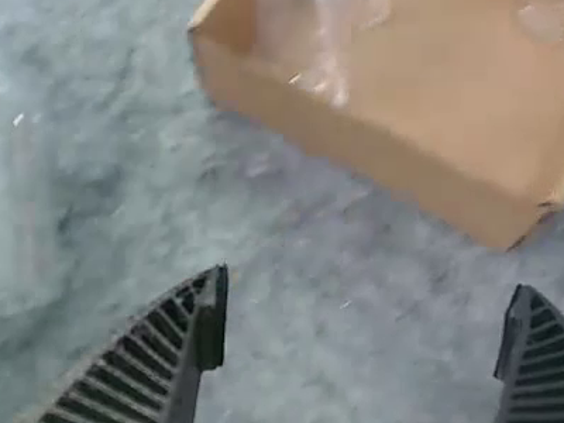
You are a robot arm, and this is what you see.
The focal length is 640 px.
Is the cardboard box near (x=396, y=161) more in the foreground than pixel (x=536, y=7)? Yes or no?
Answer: yes
